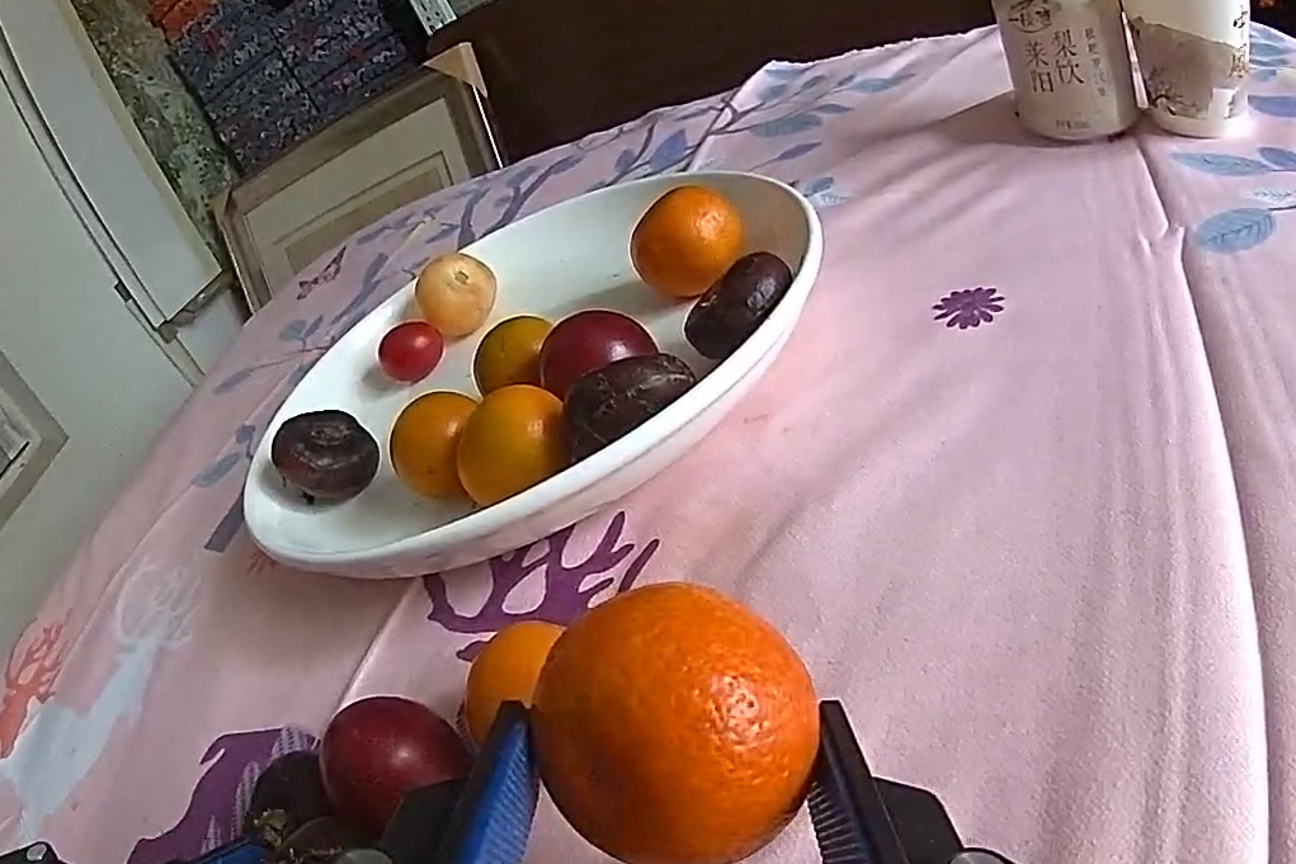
Counting pixel columns from the left edge, does the paper cup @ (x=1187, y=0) come after the middle column? Yes.
If a flash went off at the camera, which object would its light reach last, the big orange @ (x=672, y=716) or the paper cup? The paper cup.
If the aim is to nudge the paper cup so it ends up nearer the big orange @ (x=672, y=716), should the gripper contact the paper cup on its right or left side from the camera's perspective? Right.
Turn the image a quarter turn counterclockwise. Which of the paper cup or the big orange @ (x=672, y=716) would then be further left? The paper cup.
